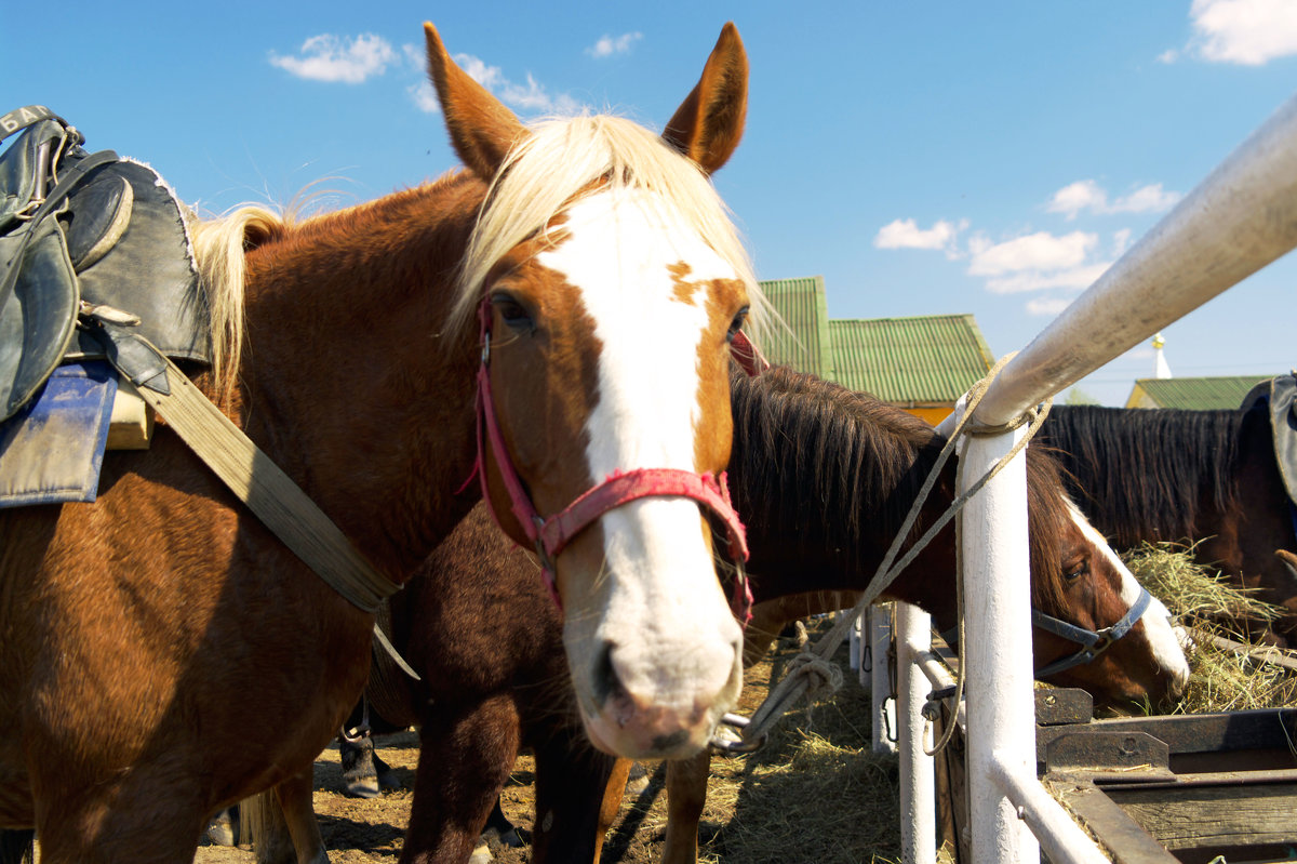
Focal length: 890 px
To pick up the horse bridle near (601, 493), how wide is it across?

approximately 244 mm

